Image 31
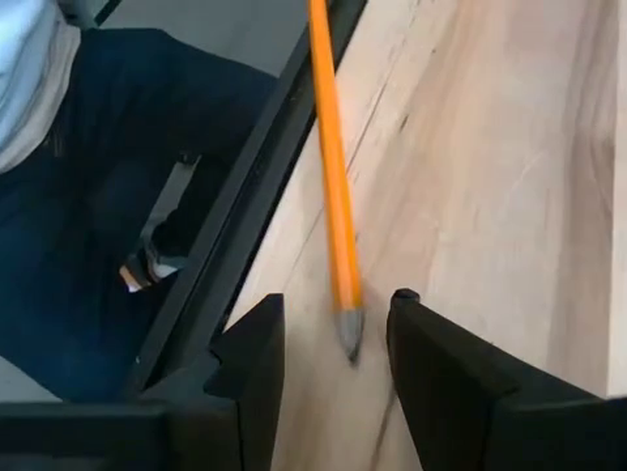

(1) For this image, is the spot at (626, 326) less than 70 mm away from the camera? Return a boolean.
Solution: False
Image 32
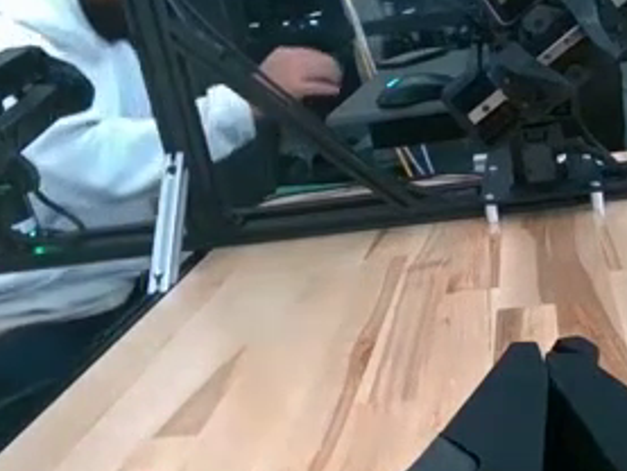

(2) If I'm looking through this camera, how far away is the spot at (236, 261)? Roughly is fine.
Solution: Roughly 767 mm from the viewpoint.
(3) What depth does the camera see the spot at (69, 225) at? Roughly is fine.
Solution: The camera is 950 mm from the spot at (69, 225).
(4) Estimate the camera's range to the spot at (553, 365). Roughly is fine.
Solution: Looks like 90 mm.
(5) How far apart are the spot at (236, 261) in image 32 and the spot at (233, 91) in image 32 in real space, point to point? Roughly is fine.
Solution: The distance is about 169 mm.
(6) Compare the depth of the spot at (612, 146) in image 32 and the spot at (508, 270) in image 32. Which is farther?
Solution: The spot at (612, 146) in image 32 is further away.
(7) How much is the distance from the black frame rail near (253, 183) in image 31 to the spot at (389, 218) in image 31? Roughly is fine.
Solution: Roughly 47 mm in a straight line.
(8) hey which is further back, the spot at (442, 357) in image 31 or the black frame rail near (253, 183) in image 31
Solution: the black frame rail near (253, 183) in image 31
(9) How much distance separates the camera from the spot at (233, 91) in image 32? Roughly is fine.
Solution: Close to 771 mm.
